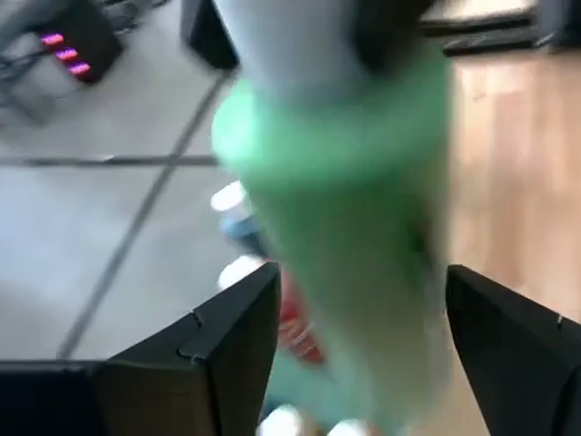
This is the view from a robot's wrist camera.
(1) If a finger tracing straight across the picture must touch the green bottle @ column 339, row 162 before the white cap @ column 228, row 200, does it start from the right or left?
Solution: right
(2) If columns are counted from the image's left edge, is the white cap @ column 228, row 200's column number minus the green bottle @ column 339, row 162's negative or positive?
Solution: negative
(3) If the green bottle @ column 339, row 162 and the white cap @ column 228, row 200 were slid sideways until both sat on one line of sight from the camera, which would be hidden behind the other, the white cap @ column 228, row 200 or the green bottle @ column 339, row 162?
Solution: the white cap
